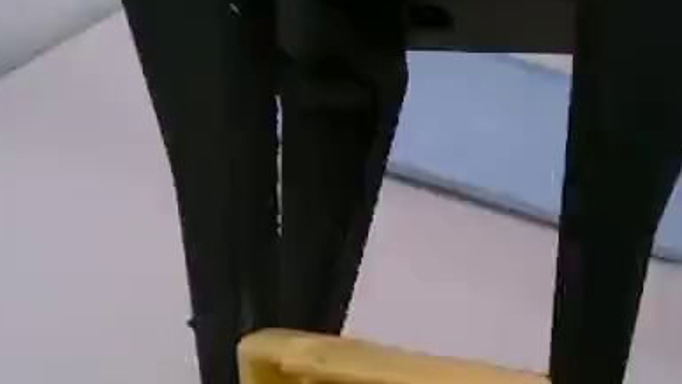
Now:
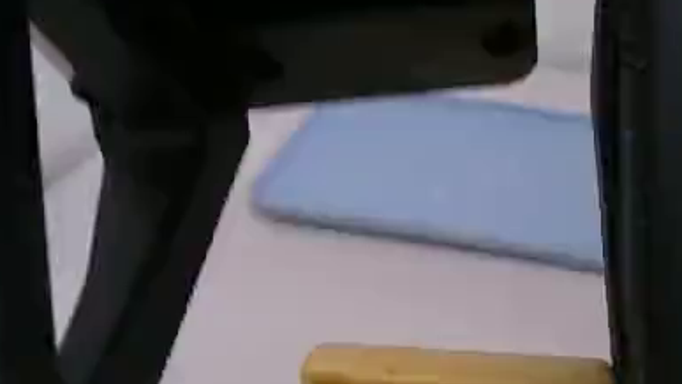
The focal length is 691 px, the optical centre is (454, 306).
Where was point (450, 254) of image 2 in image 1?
[433, 200]
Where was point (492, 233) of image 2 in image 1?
[478, 185]
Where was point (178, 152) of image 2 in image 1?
moved
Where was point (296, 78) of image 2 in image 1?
moved
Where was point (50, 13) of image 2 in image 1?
moved
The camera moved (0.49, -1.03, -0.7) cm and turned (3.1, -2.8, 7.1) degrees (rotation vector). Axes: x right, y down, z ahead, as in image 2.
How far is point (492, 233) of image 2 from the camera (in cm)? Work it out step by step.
In image 1: (478, 185)
Lens distortion: small
Without the rotation = (478, 185) rotated by (-3.1, 2.8, -7.1) degrees = (499, 219)
Disparity in y = 219 − 233 = -14 px
Pixels from centre = 219 − 306 = -87 px
Depth = (focal length × move down − pixels from centre × move ahead) ÷ disparity = (691 × (-1.03) − (-87) × (-0.7)) ÷ (-14) = (-711.73 − 60.9) ÷ (-14) = -772.63 ÷ (-14) = 55.2 cm
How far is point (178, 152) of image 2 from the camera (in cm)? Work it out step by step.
In image 1: it moved, so can't triangulate
Depth ≈ 10.1 cm
